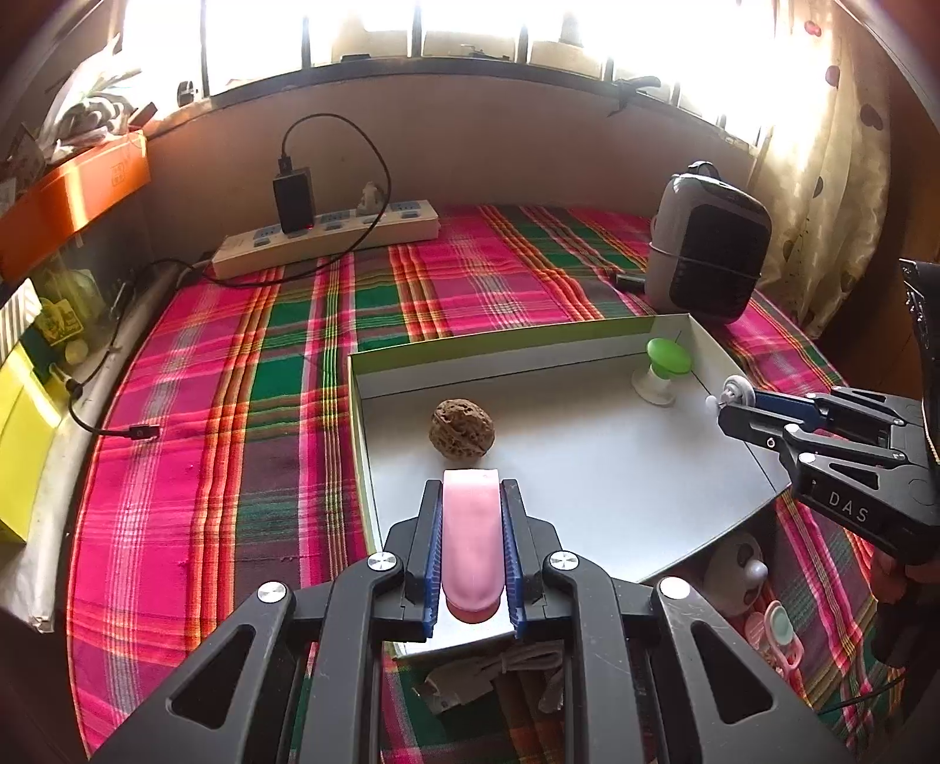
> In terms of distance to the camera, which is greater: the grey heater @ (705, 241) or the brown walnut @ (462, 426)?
grey heater
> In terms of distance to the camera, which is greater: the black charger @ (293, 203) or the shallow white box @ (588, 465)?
black charger
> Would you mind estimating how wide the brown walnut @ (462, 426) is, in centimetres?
3
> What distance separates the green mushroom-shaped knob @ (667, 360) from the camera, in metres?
0.20
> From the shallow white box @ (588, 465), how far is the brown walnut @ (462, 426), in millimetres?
74
